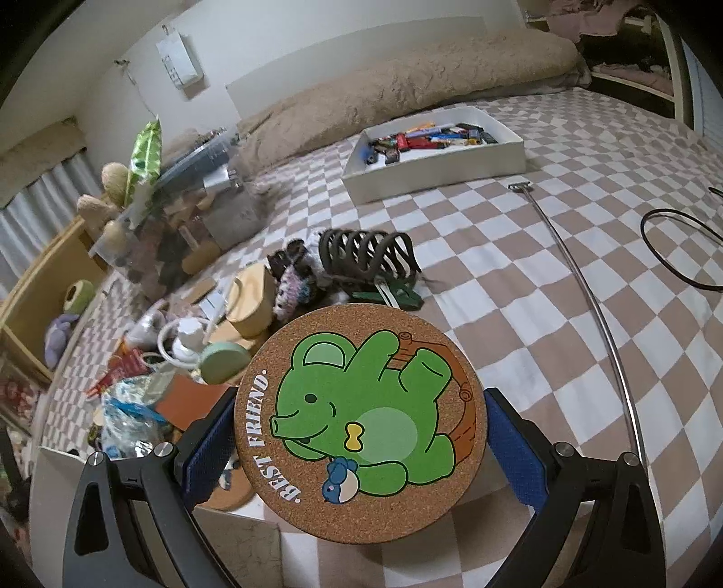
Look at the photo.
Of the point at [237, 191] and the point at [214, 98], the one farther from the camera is the point at [214, 98].
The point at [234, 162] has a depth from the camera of 16 inches.
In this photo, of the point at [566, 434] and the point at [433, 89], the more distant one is the point at [433, 89].
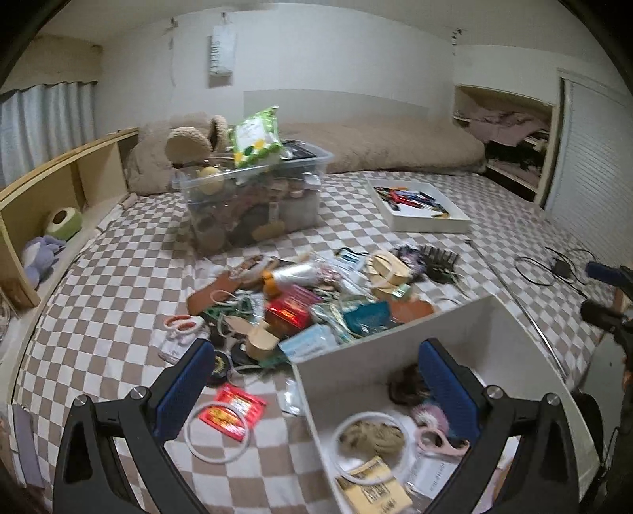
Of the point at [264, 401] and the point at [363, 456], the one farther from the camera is the point at [264, 401].
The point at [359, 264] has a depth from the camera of 20 inches.
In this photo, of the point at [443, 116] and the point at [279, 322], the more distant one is the point at [443, 116].
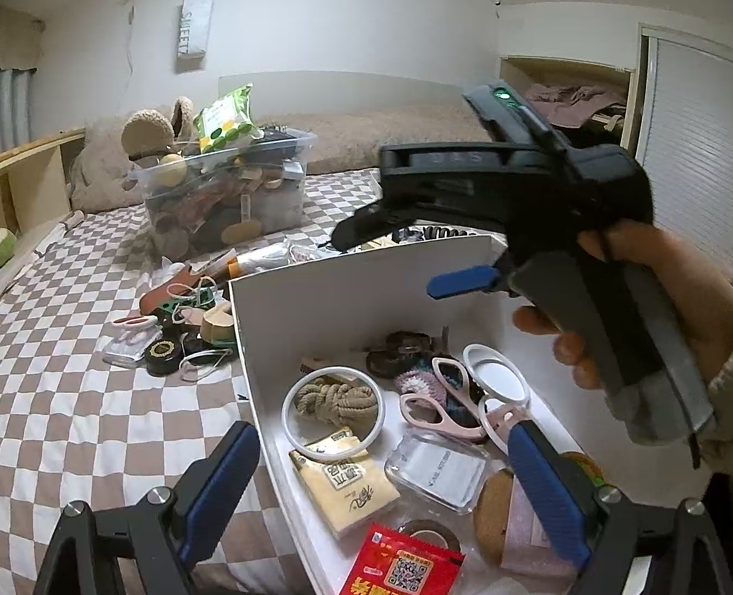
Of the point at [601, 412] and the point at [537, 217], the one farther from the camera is the point at [601, 412].
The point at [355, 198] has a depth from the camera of 34 inches.
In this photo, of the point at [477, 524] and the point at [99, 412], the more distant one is the point at [99, 412].
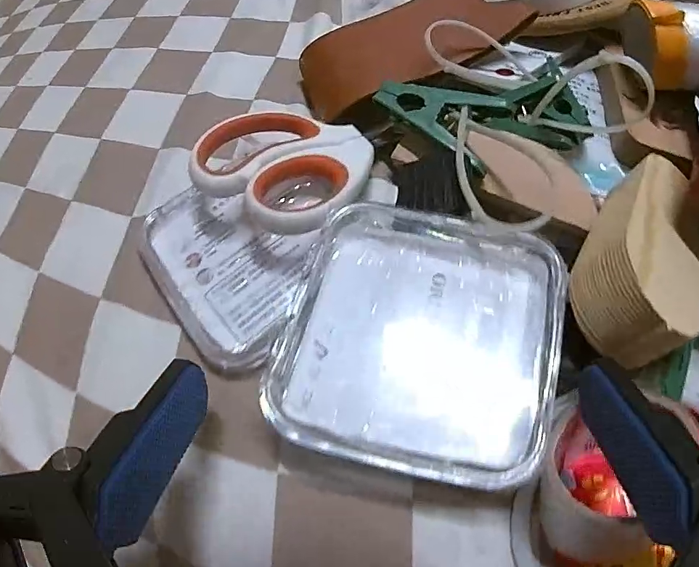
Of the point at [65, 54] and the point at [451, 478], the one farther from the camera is the point at [65, 54].
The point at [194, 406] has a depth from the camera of 4 inches.
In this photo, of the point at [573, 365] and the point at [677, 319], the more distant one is the point at [573, 365].
